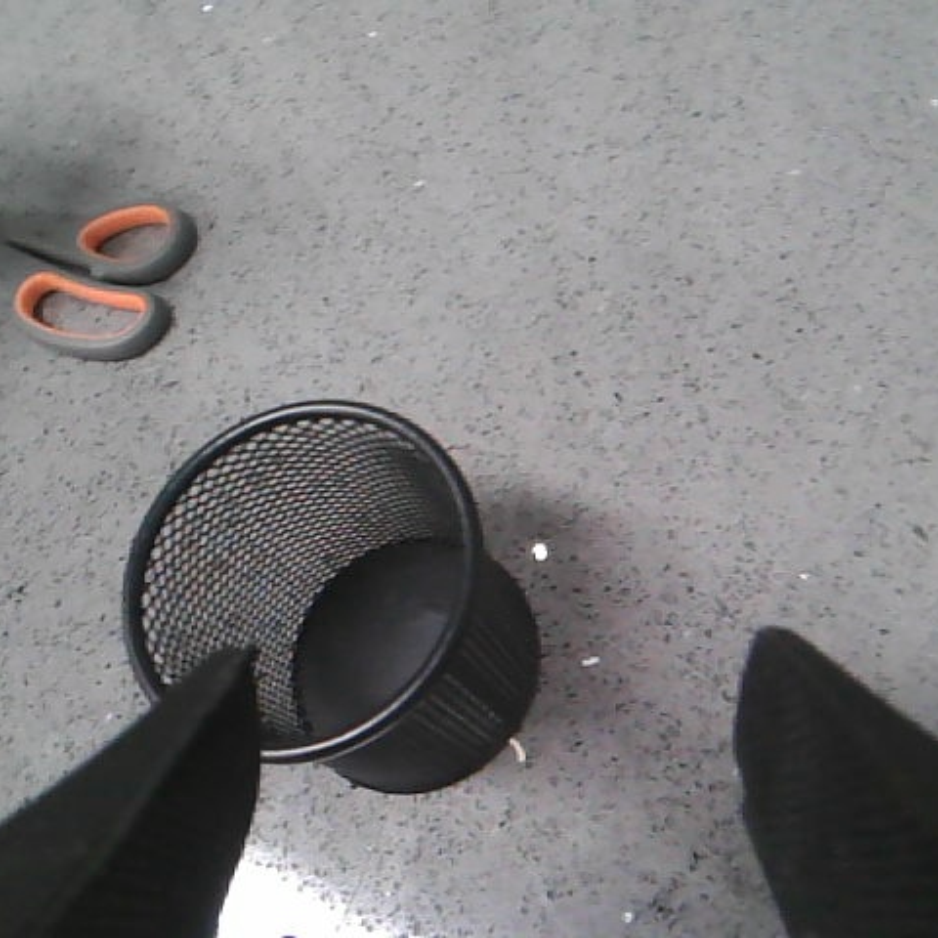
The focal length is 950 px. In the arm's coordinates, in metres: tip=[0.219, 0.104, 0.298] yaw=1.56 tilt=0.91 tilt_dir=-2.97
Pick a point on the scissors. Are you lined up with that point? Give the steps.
Scissors: pixel (22, 255)
Going straight down, the gripper lands at: (656, 872)
Gap right in the picture ≈ -0.250 m
Gap up in the picture ≈ 0.265 m
Picture right, in the arm's axes = (cos(yaw), sin(yaw)) = (cos(1.56), sin(1.56)) = (0.011, 1.000)
Picture up, in the arm's axes = (-sin(yaw), cos(yaw)) = (-1.000, 0.011)
Move = gap right · picture right + gap up · picture up = -0.250 · (0.011, 1.000) + 0.265 · (-1.000, 0.011) = (-0.268, -0.247) m
Target = tip + move = (0.219, 0.104) + (-0.268, -0.247) = (-0.049, -0.143) m
Distance to move = √((-0.268)² + (-0.247)²) = 0.364 m
Lined up (within 0.02 m)? 0.364 ≥ 0.02, so no
